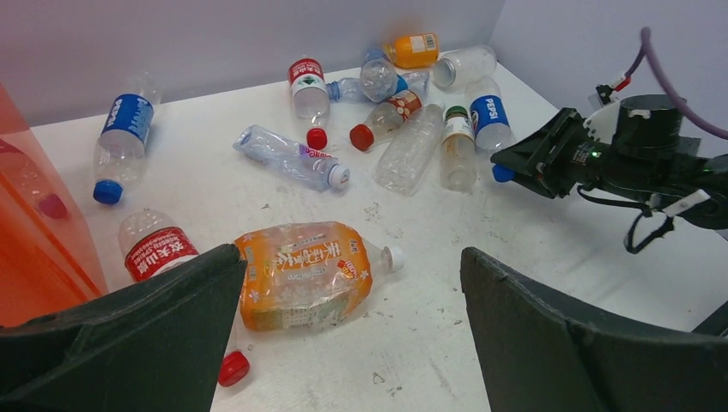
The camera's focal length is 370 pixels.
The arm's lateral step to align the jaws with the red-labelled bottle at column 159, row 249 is 218 millimeters left.
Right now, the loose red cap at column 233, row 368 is 267 millimeters from the gripper tips.
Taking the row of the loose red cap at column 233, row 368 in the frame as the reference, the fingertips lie above it.
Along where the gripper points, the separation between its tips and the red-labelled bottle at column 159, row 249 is 138 millimeters.
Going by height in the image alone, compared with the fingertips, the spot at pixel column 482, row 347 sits lower.
